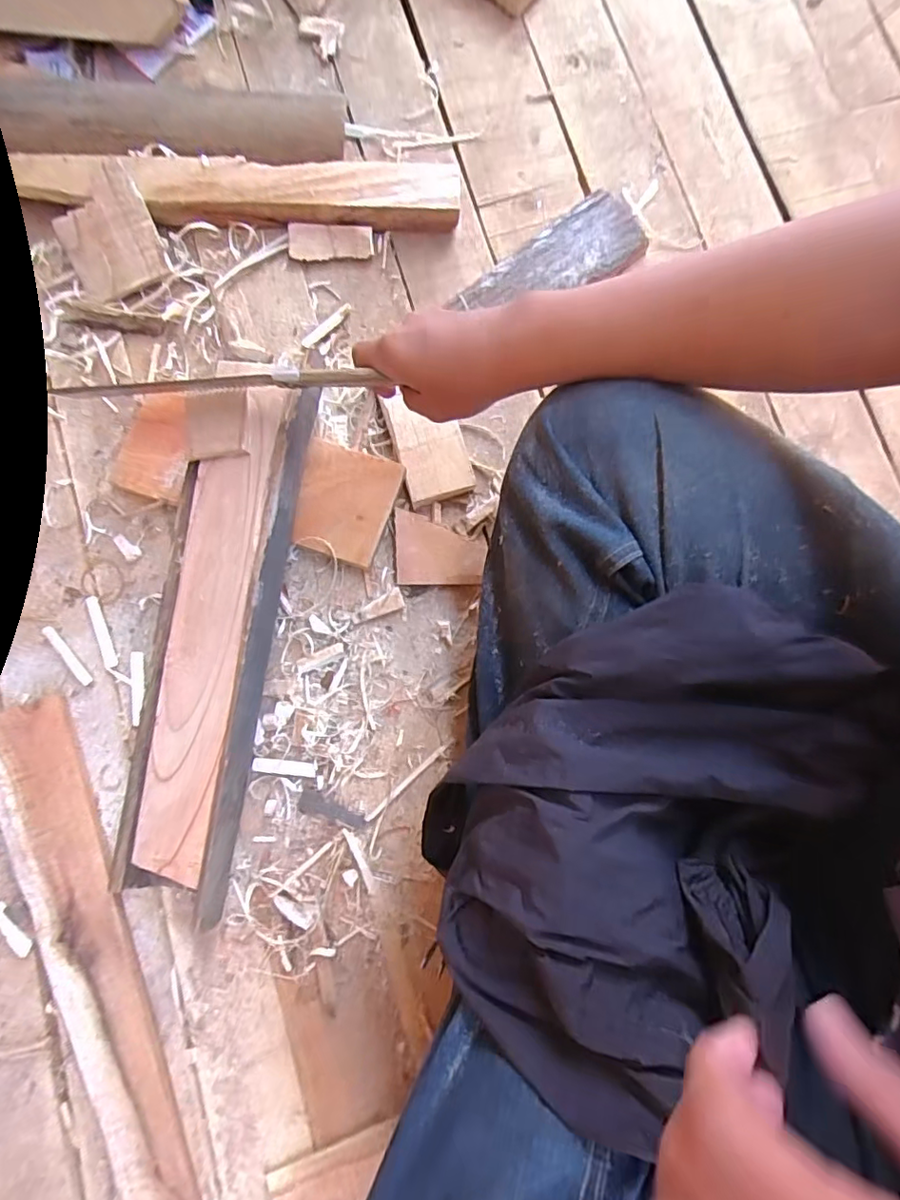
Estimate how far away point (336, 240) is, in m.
0.532
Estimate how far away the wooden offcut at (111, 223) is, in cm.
51.2
